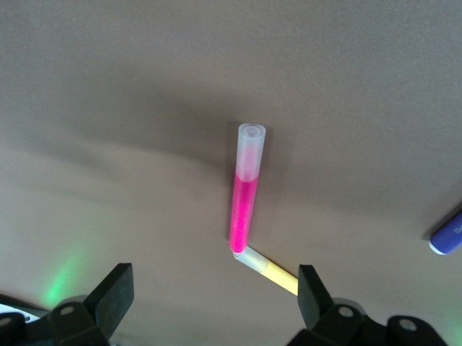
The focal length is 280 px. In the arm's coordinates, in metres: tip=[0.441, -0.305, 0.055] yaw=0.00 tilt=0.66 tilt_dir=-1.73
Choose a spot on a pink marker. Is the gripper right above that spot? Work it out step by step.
Pink marker: pixel (245, 208)
Where the gripper would land: (229, 200)
Error right in the picture ≈ 0.013 m
Error up in the picture ≈ 0.001 m
Picture right, in the arm's axes = (cos(yaw), sin(yaw)) = (cos(0.00), sin(0.00)) = (1.000, 0.000)
Picture up, in the arm's axes = (-sin(yaw), cos(yaw)) = (0.000, 1.000)
Move = error right × picture right + error up × picture up = 0.013 × (1.000, 0.000) + 0.001 × (0.000, 1.000) = (0.013, 0.001) m
Goal = tip + move = (0.441, -0.305) + (0.013, 0.001) = (0.454, -0.304) m
Distance to move = √(0.013² + 0.001²) = 0.013 m
Lined up (within 0.02 m)? 0.013 < 0.02, so yes
